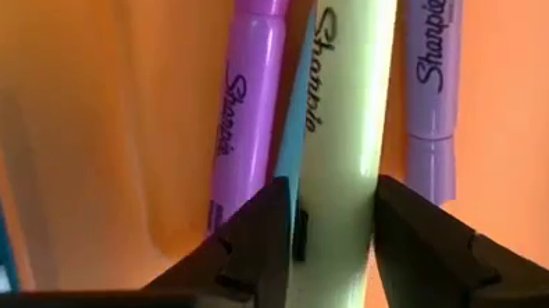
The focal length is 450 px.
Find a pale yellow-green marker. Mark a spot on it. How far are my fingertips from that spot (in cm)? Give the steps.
Where the fingertips would meet: pixel (328, 195), depth ≈ 10.9 cm
Pale yellow-green marker: pixel (342, 75), depth ≈ 9.4 cm
Ahead = object depth − fingertip depth = 9.4 − 10.9 = -1.5 cm
Right of the fingertips ≈ 0.1 cm
Down from the fingertips ≈ -2.7 cm
Straight-line distance = √(ahead² + right² + down²) = √((-1.5)² + 0.1² + (-2.7)²) = 3.1 cm
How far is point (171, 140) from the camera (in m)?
0.152
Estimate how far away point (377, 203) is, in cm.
9.6
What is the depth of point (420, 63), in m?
0.139
